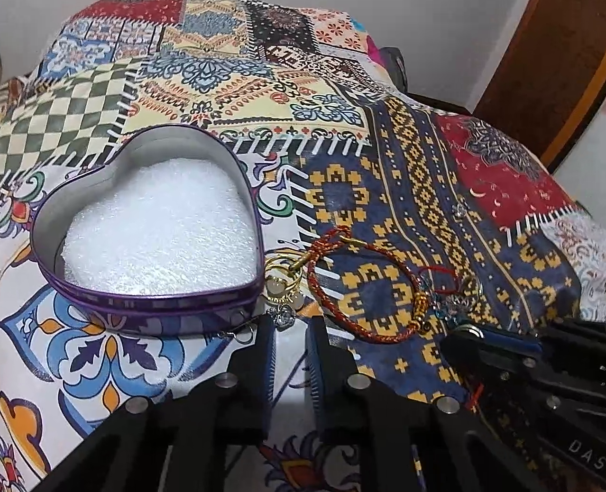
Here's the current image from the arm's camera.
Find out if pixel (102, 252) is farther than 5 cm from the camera yes
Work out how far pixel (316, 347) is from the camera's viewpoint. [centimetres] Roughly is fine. Estimated at 10 cm.
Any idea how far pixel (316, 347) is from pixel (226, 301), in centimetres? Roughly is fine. The distance is about 3 cm.
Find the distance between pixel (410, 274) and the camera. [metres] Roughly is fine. It's about 0.15 m away.
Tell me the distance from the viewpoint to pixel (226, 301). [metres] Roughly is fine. That's 0.09 m.
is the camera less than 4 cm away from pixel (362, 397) no
